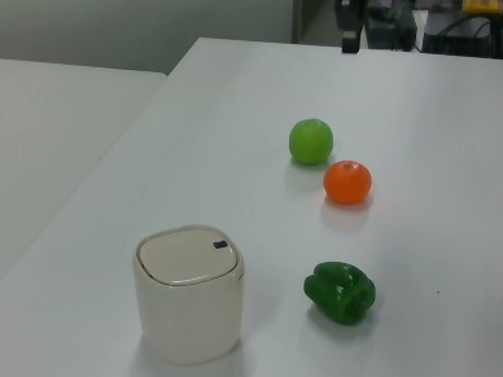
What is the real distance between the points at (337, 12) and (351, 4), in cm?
2.4
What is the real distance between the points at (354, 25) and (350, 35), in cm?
3.6
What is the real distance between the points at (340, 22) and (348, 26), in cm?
1.4
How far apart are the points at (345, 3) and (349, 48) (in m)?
0.09
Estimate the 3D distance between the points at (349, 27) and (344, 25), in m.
0.008
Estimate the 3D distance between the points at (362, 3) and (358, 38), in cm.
5.3
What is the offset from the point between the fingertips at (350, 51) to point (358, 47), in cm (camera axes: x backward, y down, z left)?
1.4, -0.2, -0.7
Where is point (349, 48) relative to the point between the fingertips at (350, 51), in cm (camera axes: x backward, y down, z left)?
1.6, 0.1, 0.6
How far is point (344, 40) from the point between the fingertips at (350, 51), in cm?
2.0
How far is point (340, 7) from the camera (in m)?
0.99
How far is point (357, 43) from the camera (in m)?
1.06
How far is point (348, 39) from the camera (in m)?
1.06
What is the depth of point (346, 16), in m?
1.00
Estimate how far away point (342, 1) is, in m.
0.99
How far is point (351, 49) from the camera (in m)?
1.07
